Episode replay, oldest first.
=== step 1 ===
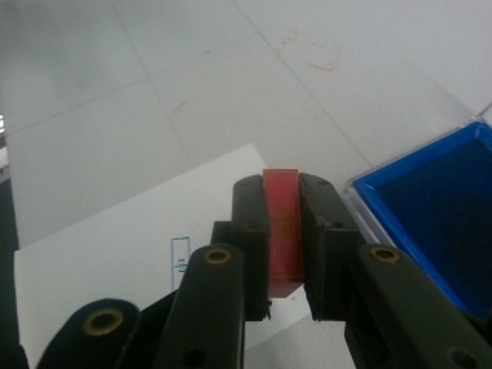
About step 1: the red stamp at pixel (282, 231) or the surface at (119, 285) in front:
red stamp at pixel (282, 231)
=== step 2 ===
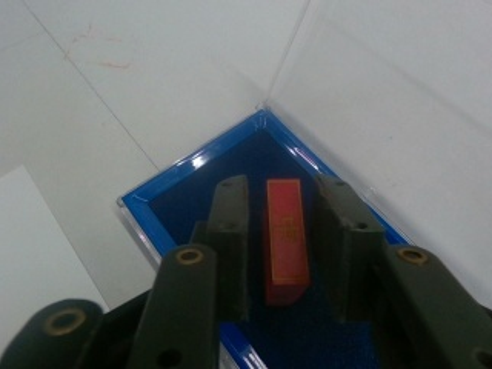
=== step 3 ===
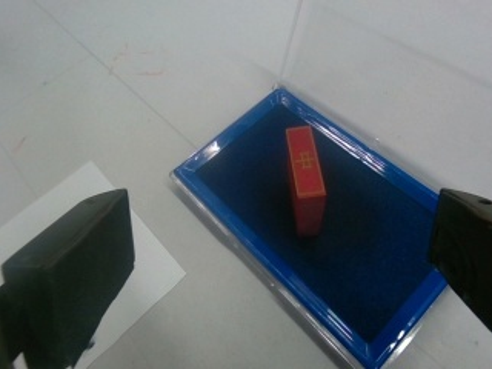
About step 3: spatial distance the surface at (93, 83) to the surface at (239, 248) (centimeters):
17.5
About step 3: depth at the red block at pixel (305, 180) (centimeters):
12.2
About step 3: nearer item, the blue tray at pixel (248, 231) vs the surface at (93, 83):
blue tray at pixel (248, 231)
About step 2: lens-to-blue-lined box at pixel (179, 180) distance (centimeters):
15.1
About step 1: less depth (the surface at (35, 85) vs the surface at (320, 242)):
surface at (320, 242)
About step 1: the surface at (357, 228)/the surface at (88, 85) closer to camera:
surface at (357, 228)
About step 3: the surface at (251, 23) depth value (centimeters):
26.0
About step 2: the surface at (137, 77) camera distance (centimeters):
20.2
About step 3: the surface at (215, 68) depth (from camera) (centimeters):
24.1
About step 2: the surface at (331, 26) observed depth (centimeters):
22.6
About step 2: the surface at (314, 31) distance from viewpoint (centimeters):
22.3
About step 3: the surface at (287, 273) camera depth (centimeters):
14.9
